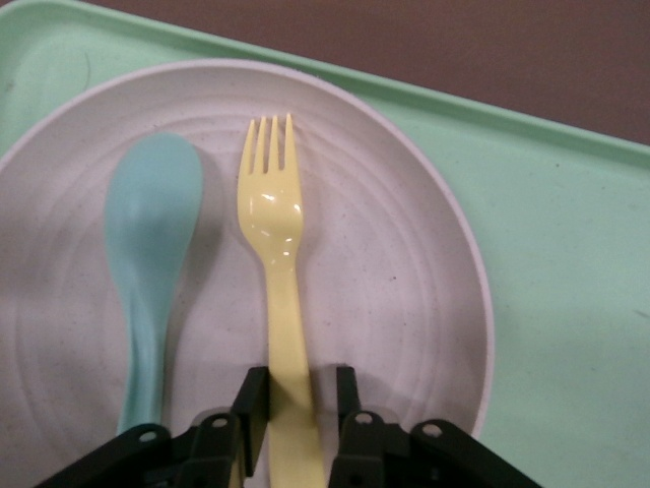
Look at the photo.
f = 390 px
Does this frame include the fork?
Answer:
yes
